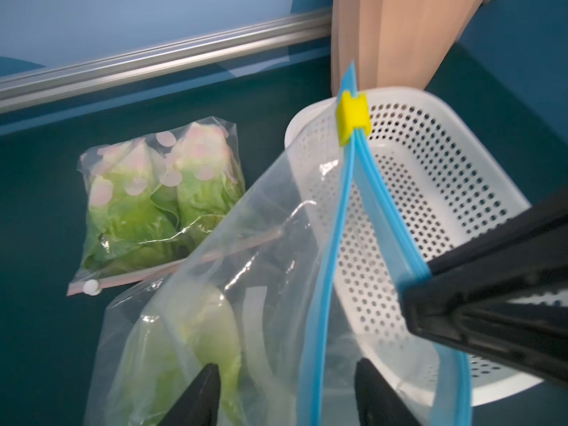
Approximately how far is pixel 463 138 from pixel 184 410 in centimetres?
39.0

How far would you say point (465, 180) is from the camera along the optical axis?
0.322 m

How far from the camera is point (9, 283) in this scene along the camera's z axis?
0.307 m

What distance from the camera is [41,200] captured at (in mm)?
364

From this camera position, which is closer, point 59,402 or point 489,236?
point 489,236

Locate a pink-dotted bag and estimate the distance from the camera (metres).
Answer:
[220, 129], 0.342 metres

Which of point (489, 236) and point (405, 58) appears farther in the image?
point (405, 58)

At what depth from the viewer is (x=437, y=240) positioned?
1.085ft

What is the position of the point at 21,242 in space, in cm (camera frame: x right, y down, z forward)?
(-36.6, 3.9, 33.3)

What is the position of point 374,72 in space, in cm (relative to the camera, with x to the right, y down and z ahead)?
(12.4, -17.8, 34.0)

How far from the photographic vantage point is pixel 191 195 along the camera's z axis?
0.271 metres

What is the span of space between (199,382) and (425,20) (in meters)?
0.376

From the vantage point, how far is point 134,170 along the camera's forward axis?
0.921ft

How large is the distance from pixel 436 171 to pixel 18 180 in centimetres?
63.5

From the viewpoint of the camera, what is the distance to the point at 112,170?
28.0 centimetres

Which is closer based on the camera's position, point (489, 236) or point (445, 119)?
point (489, 236)

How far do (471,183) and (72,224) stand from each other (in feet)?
1.809

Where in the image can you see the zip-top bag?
[244, 258]

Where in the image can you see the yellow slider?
(353, 116)

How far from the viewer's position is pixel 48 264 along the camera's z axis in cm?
31.9
